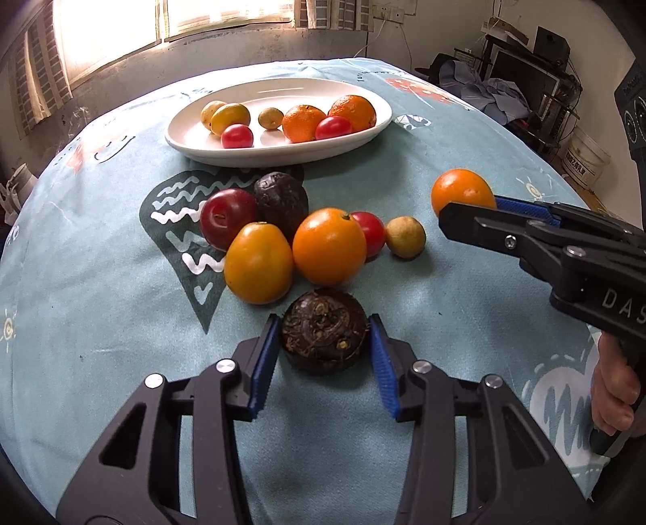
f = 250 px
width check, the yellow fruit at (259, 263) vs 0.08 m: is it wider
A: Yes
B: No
B
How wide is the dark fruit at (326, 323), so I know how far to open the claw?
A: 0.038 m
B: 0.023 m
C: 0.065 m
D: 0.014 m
A
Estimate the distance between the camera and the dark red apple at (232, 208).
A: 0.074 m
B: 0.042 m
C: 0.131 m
C
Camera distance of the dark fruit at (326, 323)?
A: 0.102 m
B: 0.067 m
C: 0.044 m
A
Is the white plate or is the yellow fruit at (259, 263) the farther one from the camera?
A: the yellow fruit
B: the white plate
B
